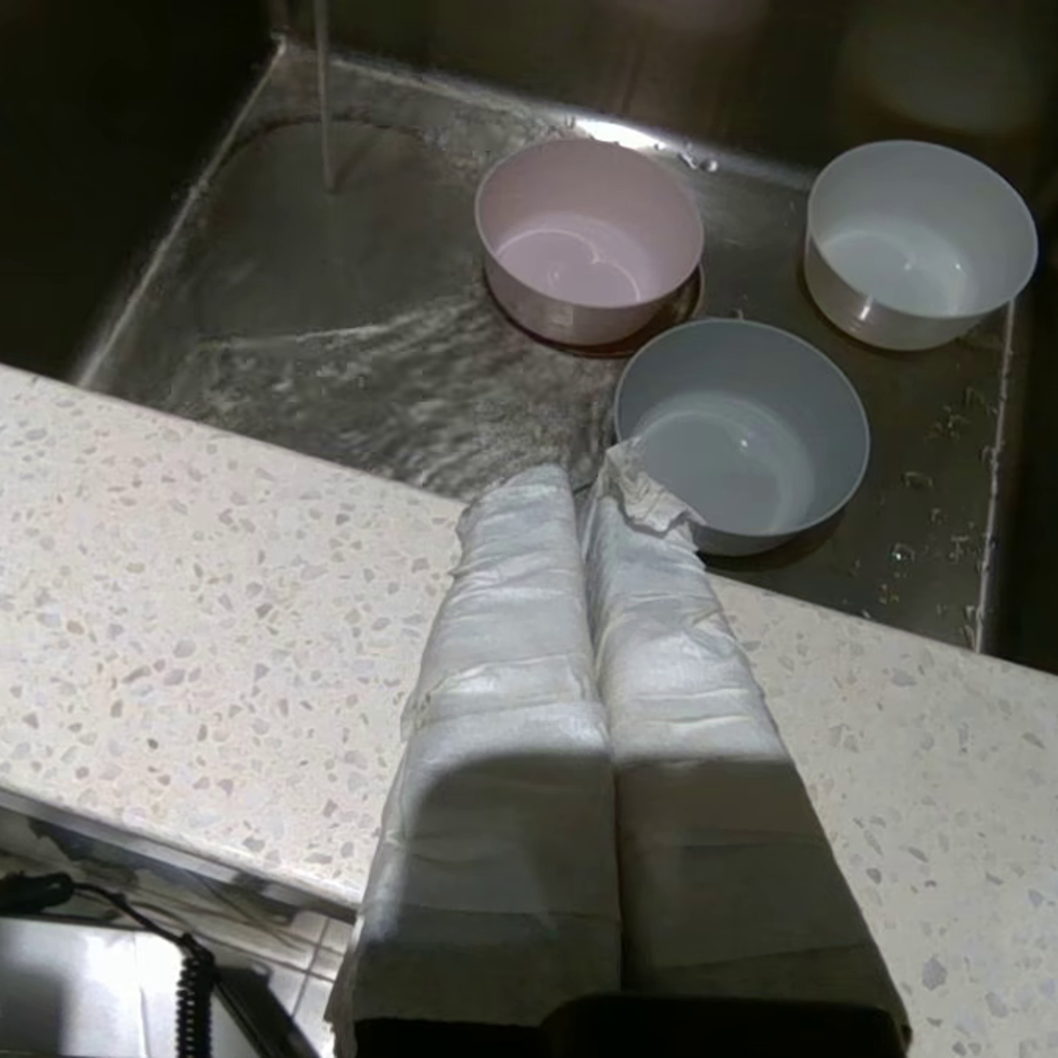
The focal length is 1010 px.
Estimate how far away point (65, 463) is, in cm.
24.6
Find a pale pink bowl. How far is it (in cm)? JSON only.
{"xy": [587, 214], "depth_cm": 56.2}
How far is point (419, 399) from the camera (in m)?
0.523
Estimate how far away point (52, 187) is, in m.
0.464
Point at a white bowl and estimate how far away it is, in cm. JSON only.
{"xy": [922, 229], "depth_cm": 54.8}
